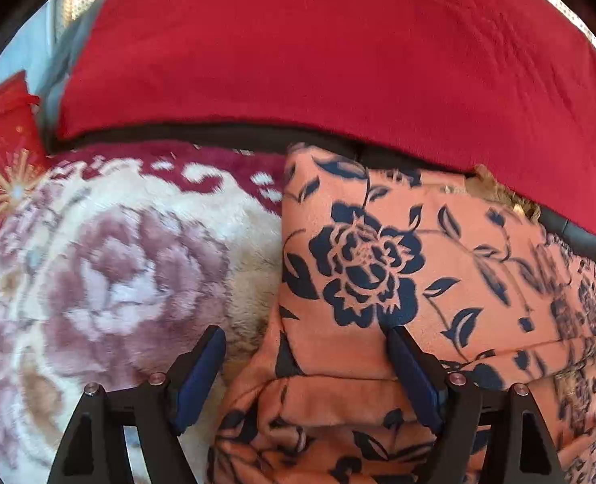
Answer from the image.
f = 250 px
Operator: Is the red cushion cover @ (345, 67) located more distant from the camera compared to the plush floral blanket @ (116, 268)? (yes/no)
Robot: yes
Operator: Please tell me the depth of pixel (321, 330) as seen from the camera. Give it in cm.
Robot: 10.3
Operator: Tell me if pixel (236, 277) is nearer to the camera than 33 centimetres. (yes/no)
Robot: yes
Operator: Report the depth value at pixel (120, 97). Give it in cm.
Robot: 22.9
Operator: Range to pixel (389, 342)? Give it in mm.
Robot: 97
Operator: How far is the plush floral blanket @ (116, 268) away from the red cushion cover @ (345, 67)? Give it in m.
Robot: 0.252
